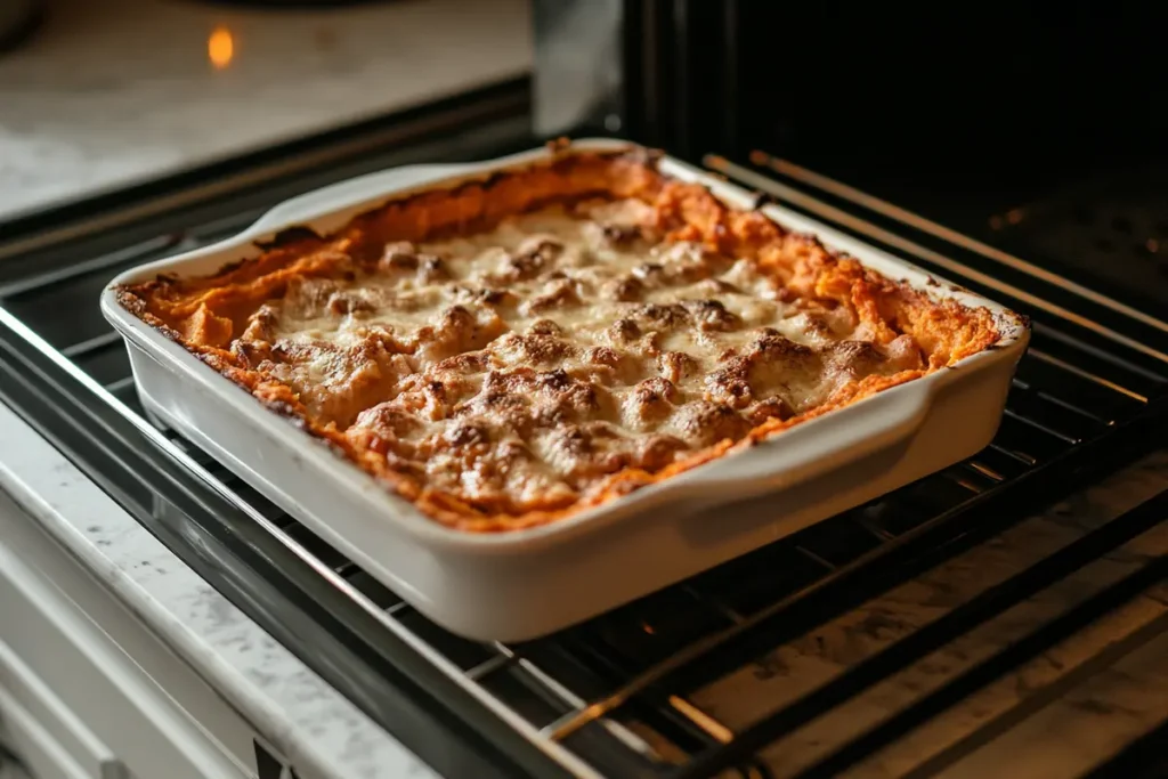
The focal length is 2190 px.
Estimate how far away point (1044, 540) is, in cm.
89.0
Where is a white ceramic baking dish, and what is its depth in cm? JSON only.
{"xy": [585, 540], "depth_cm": 77.5}
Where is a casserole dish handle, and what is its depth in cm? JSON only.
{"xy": [820, 443], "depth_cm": 82.0}
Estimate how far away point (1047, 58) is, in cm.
116.2
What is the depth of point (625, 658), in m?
0.819
